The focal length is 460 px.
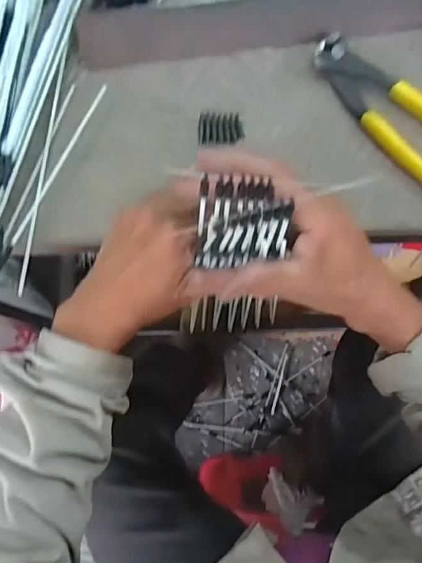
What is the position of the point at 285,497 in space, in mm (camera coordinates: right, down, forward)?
(101, 296, 599)

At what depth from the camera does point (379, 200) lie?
0.332 metres

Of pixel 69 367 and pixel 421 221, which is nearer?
pixel 69 367

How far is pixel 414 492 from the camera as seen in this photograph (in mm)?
437

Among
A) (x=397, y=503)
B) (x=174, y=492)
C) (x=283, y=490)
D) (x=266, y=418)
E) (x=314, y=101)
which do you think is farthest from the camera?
(x=266, y=418)

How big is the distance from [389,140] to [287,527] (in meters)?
0.479

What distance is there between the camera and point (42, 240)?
1.158 ft

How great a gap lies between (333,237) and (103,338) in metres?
0.153

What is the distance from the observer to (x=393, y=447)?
44.1 centimetres

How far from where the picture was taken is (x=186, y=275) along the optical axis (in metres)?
0.301

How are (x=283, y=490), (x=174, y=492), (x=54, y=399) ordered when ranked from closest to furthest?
1. (x=54, y=399)
2. (x=174, y=492)
3. (x=283, y=490)

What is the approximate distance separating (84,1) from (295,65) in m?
0.169

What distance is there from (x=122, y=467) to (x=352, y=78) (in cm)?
42.7

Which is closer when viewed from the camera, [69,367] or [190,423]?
[69,367]

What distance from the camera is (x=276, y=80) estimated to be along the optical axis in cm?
36.5

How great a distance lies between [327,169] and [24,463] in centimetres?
27.6

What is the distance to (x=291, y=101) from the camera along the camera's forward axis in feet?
1.170

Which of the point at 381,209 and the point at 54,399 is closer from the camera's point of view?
the point at 54,399

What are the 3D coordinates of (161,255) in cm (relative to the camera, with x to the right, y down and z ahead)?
(-3.1, -1.5, 29.5)

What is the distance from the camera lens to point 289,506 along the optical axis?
1.906 ft

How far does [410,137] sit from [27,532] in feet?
1.197

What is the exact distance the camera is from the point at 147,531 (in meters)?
0.470

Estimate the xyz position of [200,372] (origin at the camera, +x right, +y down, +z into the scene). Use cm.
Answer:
(-1.9, 17.5, 86.9)
